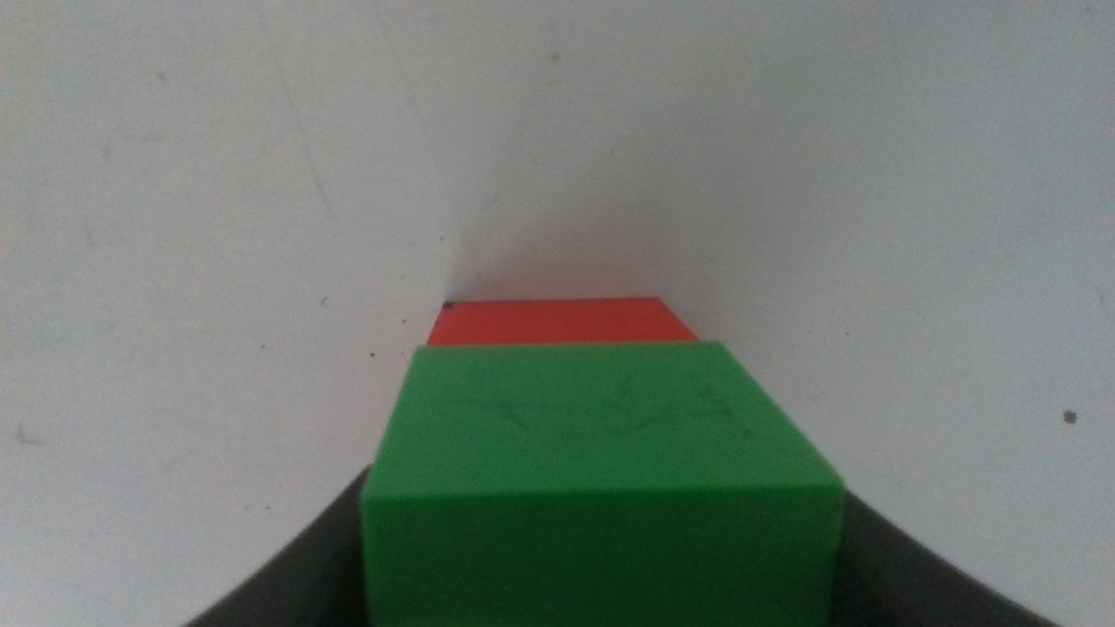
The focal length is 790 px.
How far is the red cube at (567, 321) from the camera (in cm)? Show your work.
Actual size ≈ 5.4 cm
Endpoints: (434, 324), (679, 319)
Size in pixels = sqrt((679 - 434)^2 + (324 - 319)^2) = 245 px
Distance from the camera = focal length * actual size / size in pixels = 790 * 5.4 / 245 = 17.4 cm
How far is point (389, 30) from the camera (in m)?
0.17
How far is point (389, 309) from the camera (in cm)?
17.7
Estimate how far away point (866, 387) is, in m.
0.19
